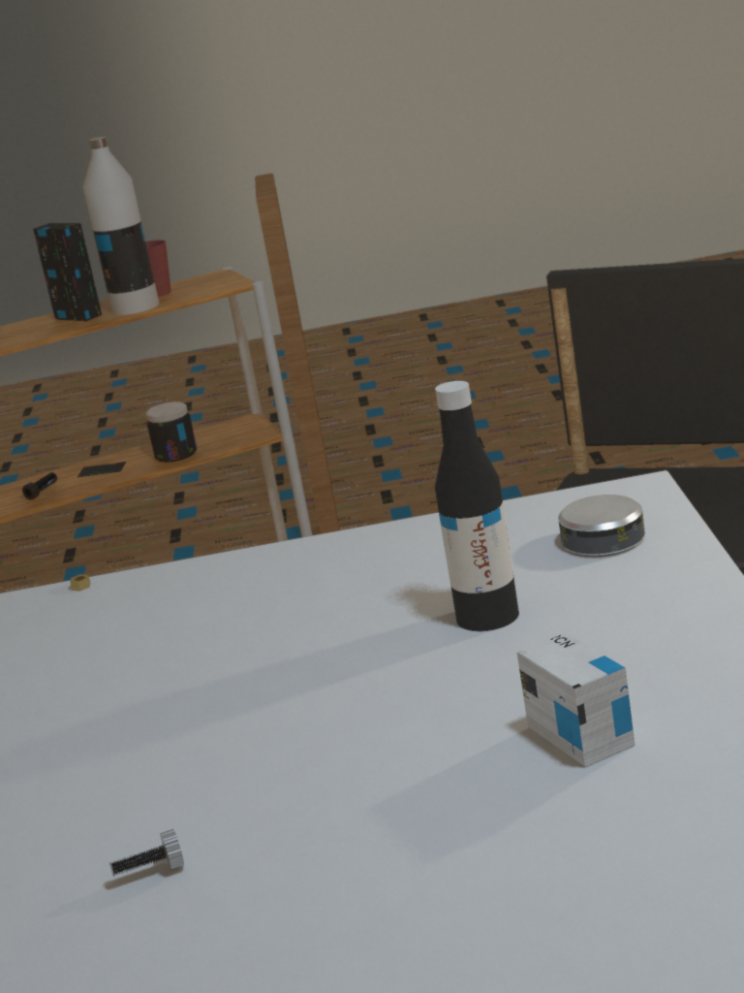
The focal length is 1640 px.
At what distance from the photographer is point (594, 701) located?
126.2 cm

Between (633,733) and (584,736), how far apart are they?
47 millimetres

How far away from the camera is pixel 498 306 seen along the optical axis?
602.0 cm

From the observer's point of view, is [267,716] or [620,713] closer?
[620,713]

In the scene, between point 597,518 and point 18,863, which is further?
point 597,518

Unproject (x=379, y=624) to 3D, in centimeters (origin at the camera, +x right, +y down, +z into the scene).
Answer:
(0.7, 12.3, 157.4)

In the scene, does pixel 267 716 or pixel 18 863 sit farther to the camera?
pixel 267 716

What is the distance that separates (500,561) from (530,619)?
6.8 cm

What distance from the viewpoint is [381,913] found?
3.750ft

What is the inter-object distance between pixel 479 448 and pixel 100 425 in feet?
13.539

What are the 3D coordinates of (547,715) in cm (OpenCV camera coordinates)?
(14.0, 17.4, 130.5)

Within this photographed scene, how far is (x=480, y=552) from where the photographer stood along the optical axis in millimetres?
1493

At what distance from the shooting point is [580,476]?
3.086 m

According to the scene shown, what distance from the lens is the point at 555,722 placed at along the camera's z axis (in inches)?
51.06

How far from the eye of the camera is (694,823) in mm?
1181

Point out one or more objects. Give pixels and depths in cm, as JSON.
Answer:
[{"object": "can", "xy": [602, 526], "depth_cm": 161.9}, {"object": "nut", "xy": [80, 582], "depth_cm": 177.1}]

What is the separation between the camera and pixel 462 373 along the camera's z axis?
5.338 metres

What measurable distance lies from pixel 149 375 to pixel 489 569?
4.561 meters
